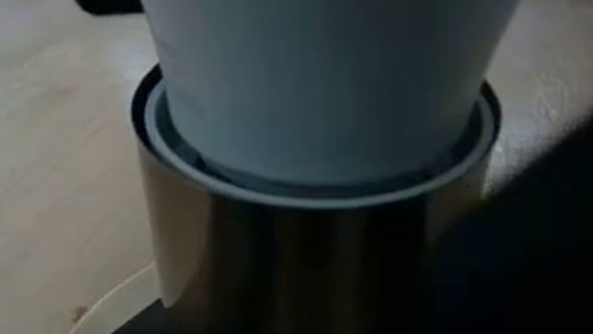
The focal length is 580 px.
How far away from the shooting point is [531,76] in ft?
0.837

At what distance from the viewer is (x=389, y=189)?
2.63 inches

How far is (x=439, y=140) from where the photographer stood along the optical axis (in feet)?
0.215

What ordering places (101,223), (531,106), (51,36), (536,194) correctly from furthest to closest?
(51,36), (531,106), (101,223), (536,194)

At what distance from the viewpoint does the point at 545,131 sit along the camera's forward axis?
217 mm

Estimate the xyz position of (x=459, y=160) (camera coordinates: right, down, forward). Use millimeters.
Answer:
(18, -1, 66)

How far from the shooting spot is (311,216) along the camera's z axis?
0.062m

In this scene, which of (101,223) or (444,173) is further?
(101,223)

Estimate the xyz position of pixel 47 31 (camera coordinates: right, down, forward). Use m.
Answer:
(-0.130, -0.071, 0.300)

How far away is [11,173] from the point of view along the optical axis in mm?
194

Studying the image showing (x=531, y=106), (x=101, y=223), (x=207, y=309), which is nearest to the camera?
(x=207, y=309)

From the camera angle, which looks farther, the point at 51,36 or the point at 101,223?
the point at 51,36

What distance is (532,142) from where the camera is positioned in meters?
0.210

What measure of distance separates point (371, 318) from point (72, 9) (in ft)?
1.006

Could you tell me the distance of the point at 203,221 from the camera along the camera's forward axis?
2.47 inches

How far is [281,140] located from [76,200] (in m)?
0.141

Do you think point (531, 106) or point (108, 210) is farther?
point (531, 106)

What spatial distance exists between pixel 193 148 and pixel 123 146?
152 millimetres

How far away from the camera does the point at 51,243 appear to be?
166 mm

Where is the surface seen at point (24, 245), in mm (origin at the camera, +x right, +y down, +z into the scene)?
(-81, 23, 165)

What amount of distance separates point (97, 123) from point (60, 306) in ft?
0.308

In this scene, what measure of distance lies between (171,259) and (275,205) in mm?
18
